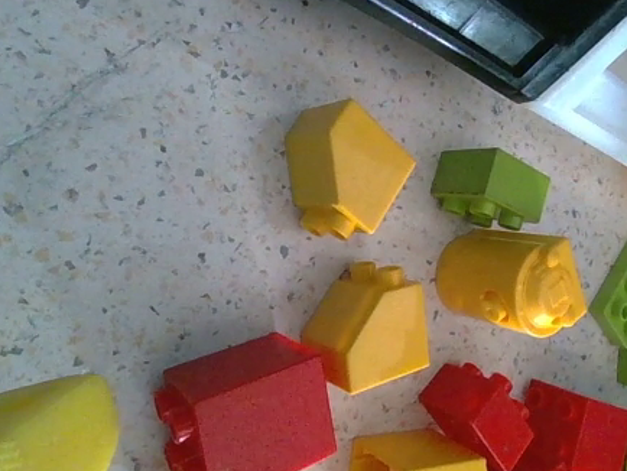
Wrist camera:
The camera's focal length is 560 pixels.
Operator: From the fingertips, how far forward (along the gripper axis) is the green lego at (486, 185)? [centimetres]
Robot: ~11.7 cm
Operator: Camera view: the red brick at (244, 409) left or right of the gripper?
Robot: left
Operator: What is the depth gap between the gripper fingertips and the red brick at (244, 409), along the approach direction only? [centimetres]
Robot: ~4.2 cm
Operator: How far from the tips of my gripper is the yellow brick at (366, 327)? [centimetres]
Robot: ~8.1 cm
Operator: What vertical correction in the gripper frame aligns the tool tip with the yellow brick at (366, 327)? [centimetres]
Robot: down 4.1 cm
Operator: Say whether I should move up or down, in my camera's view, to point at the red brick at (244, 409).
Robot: down
